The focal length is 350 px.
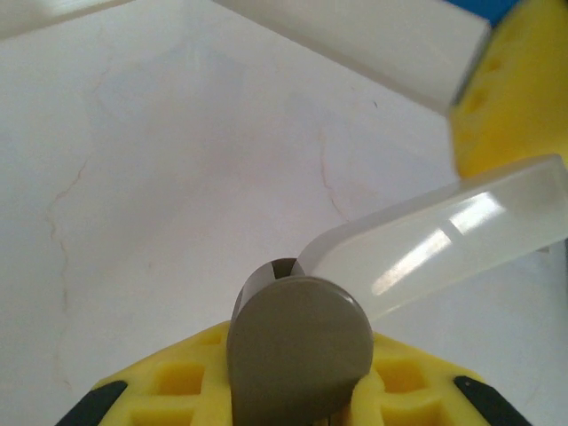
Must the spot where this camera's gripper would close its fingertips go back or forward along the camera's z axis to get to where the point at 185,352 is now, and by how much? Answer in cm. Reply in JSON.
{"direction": "back", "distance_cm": 2.0}

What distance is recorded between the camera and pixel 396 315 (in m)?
0.306

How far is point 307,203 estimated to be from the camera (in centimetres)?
36.6

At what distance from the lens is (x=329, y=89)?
522 mm

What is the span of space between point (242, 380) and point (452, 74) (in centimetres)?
62.7

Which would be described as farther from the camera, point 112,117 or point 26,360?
point 112,117

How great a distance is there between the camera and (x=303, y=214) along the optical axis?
14.01 inches

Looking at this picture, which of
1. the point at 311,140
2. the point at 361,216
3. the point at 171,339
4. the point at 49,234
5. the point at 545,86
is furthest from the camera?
the point at 311,140

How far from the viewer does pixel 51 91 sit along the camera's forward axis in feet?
1.249

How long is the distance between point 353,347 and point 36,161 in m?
0.361

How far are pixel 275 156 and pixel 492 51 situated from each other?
0.978 ft

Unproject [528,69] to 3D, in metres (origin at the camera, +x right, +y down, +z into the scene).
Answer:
(0.071, -0.042, 0.101)

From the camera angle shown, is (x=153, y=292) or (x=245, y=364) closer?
(x=245, y=364)

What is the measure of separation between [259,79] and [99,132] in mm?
231

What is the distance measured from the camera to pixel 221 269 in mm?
296

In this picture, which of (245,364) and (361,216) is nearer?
(245,364)

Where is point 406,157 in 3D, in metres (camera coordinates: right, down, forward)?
(0.159, -0.072, 0.457)

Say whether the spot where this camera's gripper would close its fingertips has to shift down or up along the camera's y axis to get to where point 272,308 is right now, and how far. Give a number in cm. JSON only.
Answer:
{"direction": "up", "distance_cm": 1.8}

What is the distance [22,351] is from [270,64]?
45.9 cm

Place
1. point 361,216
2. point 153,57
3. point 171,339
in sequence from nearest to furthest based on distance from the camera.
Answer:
1. point 171,339
2. point 361,216
3. point 153,57

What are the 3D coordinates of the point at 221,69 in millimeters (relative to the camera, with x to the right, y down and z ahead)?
(-88, -200, 487)

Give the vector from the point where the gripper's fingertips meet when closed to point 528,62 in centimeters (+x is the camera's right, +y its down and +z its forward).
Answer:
(6.9, -7.8, 0.7)

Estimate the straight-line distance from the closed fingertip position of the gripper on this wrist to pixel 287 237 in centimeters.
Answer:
24.0

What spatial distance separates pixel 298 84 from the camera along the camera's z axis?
0.508m

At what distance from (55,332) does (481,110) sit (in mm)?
278

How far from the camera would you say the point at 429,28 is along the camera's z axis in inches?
21.25

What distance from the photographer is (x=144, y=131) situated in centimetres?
37.6
